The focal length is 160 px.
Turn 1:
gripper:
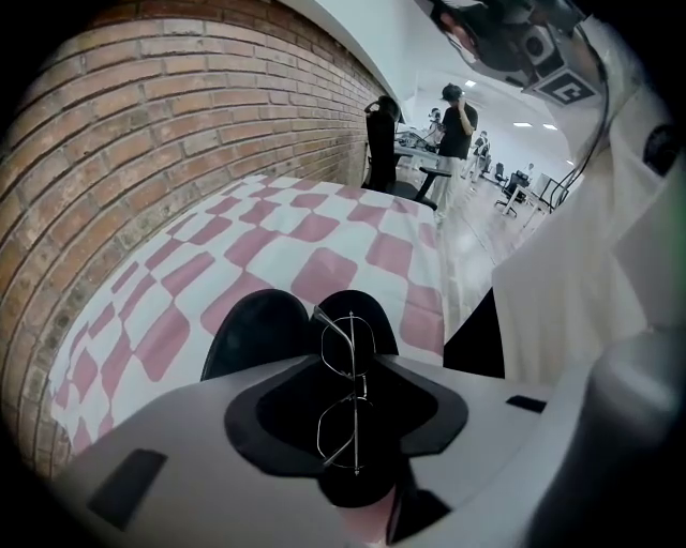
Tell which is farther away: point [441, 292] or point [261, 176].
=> point [261, 176]
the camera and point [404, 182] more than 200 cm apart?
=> no
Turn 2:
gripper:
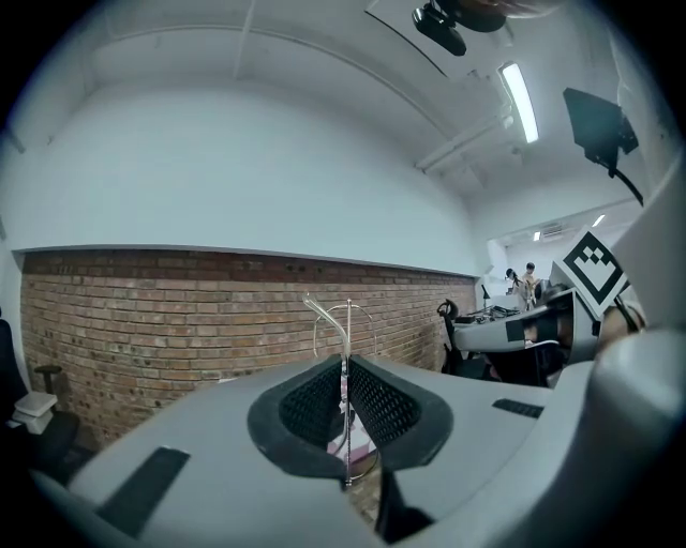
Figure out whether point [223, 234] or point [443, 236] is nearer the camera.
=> point [223, 234]
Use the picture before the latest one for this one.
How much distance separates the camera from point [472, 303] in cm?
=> 108.6 cm
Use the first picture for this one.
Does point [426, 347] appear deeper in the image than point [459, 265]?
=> no
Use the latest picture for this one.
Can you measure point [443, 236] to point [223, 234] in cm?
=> 211.3 cm
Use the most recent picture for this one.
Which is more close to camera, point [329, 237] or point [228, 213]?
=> point [228, 213]
